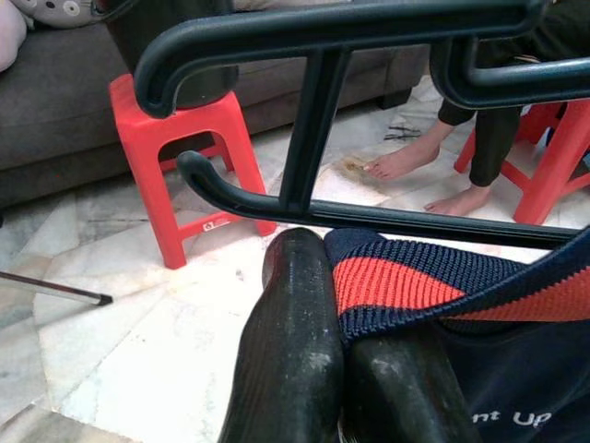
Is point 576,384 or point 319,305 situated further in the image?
point 576,384

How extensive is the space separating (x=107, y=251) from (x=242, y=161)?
481 mm

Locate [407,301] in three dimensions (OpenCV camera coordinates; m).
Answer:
(0.018, 0.013, 0.062)

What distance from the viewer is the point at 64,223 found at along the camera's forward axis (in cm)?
112.7

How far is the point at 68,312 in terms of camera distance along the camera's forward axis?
0.93 meters

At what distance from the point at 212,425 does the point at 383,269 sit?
81.8 centimetres

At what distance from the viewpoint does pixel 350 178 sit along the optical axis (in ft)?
4.05

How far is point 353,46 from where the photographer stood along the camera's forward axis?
79 mm

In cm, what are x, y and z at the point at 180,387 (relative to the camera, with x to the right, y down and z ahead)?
(-25.3, 35.2, 80.7)

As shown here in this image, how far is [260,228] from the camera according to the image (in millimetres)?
1053

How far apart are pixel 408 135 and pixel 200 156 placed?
138.1cm

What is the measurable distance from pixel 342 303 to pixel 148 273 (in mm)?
1030

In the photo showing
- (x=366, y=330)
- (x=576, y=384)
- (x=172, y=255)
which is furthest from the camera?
(x=172, y=255)

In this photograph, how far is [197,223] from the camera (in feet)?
3.15

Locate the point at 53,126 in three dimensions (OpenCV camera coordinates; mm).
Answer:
(-624, -248, 950)

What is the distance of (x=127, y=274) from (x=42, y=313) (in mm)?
211

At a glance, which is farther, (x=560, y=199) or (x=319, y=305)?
(x=560, y=199)

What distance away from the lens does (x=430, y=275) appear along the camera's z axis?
0.07 metres

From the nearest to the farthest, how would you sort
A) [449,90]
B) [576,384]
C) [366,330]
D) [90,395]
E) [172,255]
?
[366,330]
[449,90]
[576,384]
[90,395]
[172,255]

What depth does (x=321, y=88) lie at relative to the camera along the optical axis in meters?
0.09

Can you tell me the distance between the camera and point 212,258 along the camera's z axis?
1.03 metres

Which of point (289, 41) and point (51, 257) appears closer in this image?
point (289, 41)

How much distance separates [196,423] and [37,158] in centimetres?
79.1
